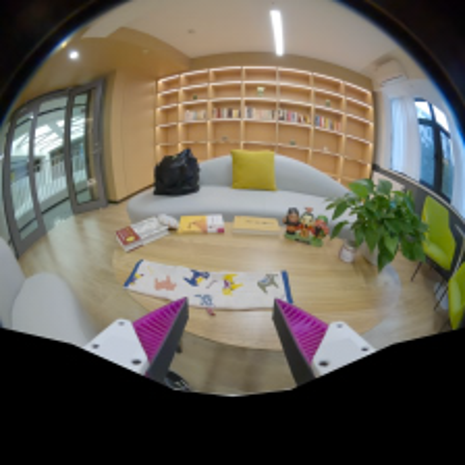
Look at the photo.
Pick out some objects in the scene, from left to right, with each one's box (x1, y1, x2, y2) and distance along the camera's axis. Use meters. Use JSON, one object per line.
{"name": "book", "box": [116, 218, 168, 251], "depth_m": 0.664}
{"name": "white patterned cloth", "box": [125, 259, 293, 309], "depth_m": 0.483}
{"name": "light gray sofa", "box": [127, 154, 349, 226], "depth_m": 1.614}
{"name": "black bag", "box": [154, 147, 199, 195], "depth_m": 1.279}
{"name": "wooden bookshelf", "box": [156, 66, 374, 185], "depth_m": 2.322}
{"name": "book", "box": [179, 214, 224, 235], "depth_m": 0.812}
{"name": "yellow cushion", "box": [230, 149, 276, 191], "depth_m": 1.544}
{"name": "book", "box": [232, 216, 280, 235], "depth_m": 0.793}
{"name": "colorful toy figurine", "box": [282, 208, 301, 235], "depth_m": 0.727}
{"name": "colorful toy figurine", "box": [284, 208, 330, 247], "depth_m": 0.720}

